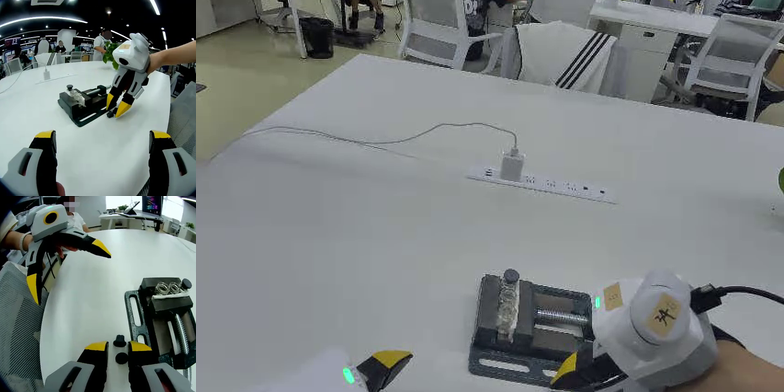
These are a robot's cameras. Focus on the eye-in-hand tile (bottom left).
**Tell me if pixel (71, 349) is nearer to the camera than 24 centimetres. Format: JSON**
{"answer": true}

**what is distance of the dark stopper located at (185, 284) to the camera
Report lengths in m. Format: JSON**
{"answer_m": 0.084}

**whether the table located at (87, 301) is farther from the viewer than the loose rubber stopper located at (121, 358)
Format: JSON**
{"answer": true}

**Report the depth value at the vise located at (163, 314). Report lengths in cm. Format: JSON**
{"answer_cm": 9.6}

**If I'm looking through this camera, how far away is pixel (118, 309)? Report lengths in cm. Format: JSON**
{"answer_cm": 15.3}

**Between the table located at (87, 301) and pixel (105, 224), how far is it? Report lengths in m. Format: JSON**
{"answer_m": 2.978}

